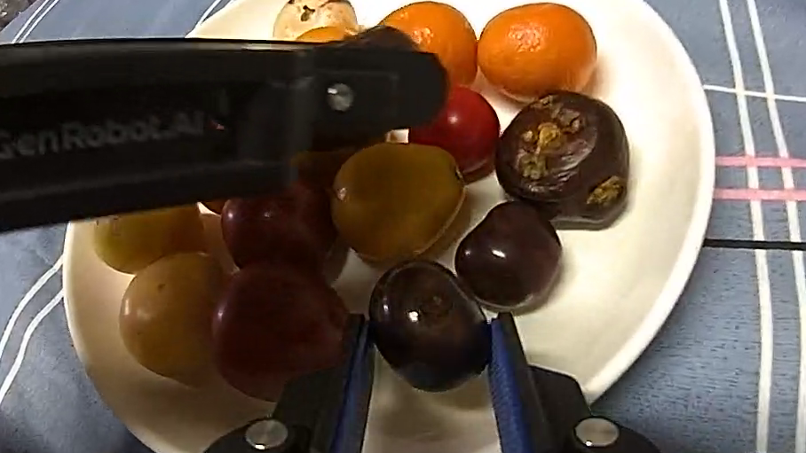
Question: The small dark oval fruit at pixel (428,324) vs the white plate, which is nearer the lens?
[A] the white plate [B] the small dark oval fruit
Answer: B

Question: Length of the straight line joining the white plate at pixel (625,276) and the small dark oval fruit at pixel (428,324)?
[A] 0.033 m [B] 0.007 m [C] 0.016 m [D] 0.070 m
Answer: D

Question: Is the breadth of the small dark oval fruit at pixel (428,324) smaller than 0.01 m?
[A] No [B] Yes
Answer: A

